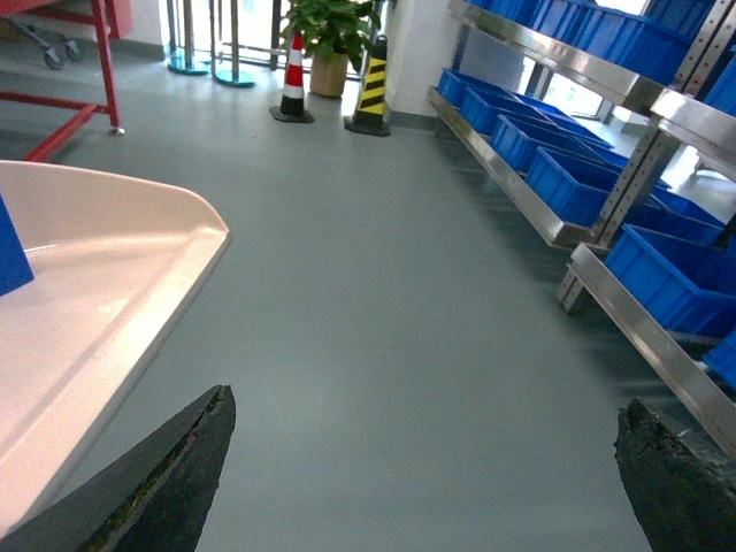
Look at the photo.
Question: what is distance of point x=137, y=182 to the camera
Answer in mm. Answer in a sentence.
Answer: Seen from the camera, point x=137, y=182 lies at a depth of 293 mm.

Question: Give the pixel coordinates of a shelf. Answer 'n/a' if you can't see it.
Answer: x=630, y=186

